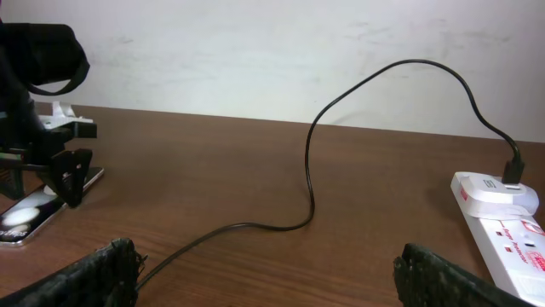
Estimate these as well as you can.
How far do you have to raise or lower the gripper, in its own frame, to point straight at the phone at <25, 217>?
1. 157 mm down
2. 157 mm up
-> 1
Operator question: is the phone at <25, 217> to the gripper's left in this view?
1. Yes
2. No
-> 1
